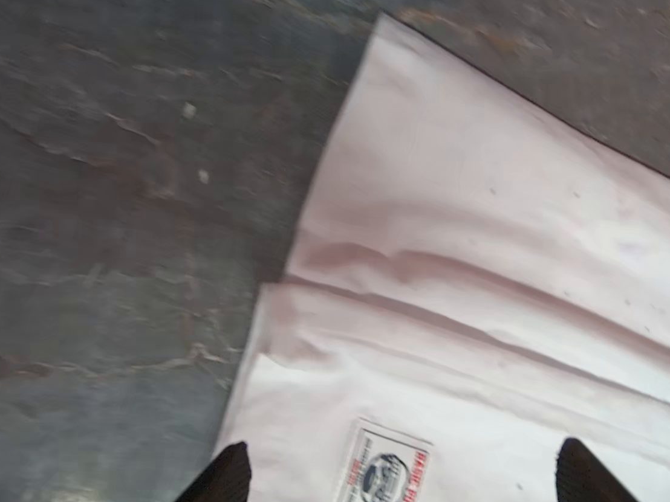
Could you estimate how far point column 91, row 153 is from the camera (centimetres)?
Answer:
19.4 cm.
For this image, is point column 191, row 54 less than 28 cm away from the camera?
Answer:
Yes.
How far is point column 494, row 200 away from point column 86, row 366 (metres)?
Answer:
0.199 m.
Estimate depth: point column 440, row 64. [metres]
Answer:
0.212 m.
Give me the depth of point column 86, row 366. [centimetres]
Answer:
18.9 cm.
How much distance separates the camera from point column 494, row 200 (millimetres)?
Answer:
208 mm.
